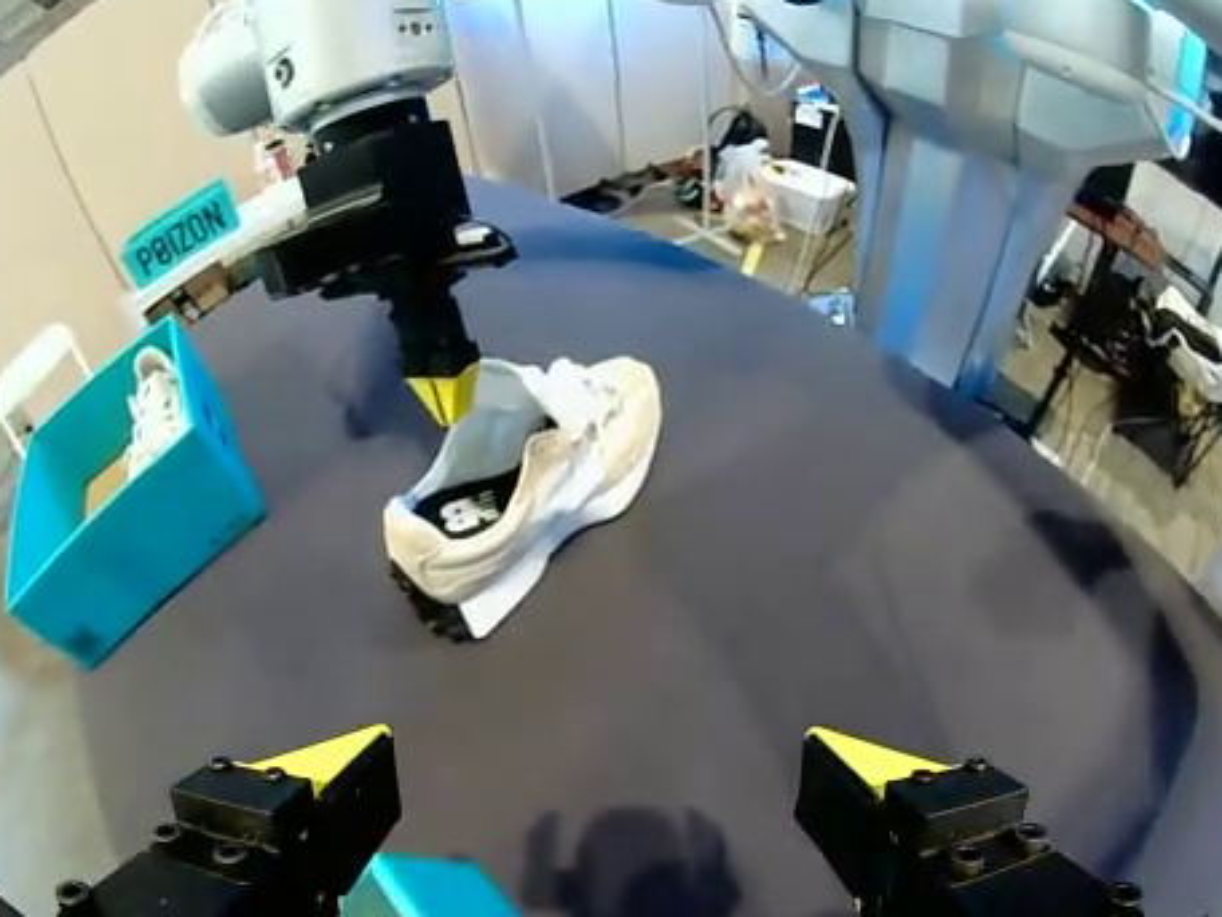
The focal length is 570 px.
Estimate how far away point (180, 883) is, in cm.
4.2
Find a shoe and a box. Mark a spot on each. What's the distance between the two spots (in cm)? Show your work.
Shoe: at (550, 454), depth ≈ 39.1 cm
Box: at (213, 502), depth ≈ 46.6 cm
Offset in the image plane ≈ 35.1 cm
Depth offset = 46.6 - 39.1 = 7.5 cm
Straight-line distance = √(offset in the image plane² + depth offset²) = √(35.1² + 7.5²) = 35.9 cm
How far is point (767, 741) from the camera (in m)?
0.358
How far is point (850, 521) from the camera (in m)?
0.452
